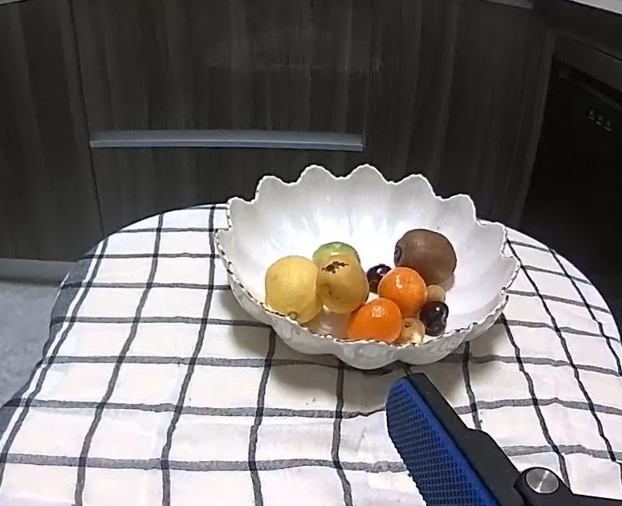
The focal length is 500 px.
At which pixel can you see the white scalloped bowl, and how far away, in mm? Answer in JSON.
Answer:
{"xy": [358, 206], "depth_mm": 572}

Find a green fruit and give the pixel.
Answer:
[335, 249]

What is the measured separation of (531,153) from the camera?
1032mm

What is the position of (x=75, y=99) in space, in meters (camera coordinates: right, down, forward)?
(-0.482, -0.328, 0.914)

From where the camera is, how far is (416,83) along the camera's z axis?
37.73 inches

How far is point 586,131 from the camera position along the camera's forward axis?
0.818m

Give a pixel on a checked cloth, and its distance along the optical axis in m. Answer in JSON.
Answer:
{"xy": [192, 492], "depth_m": 0.293}

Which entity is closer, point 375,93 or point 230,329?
point 230,329

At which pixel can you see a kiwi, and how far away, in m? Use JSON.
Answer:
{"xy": [424, 256], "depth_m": 0.472}

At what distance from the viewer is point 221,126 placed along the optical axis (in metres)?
0.985

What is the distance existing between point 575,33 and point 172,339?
904 millimetres

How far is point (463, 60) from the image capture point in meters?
0.937

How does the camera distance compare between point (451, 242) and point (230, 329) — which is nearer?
point (230, 329)

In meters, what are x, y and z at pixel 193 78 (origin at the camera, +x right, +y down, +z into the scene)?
(-0.225, -0.351, 0.923)

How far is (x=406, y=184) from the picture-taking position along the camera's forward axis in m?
0.564

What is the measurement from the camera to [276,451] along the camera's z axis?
1.086 feet

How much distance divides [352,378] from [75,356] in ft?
0.771

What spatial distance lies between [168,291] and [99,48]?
0.658 metres

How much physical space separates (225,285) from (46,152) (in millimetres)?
743

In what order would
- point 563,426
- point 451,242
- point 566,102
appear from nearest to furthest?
point 563,426
point 451,242
point 566,102

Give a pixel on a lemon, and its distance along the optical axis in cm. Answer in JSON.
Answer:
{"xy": [292, 287], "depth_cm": 40.9}

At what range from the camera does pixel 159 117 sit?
96.2 centimetres
